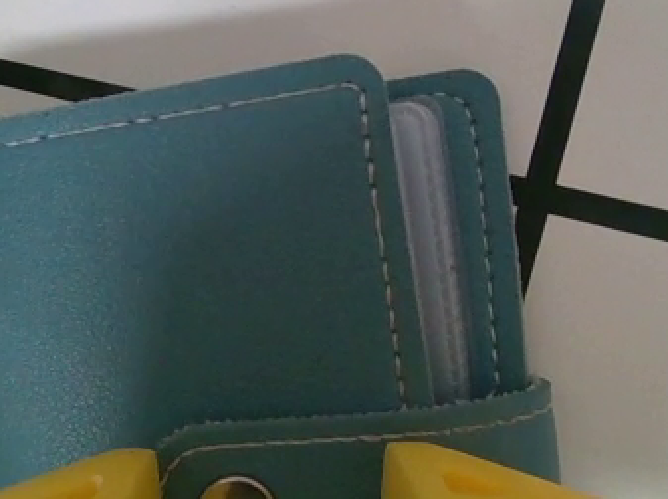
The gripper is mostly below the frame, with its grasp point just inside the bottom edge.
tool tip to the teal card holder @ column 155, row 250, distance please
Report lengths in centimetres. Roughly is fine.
3cm
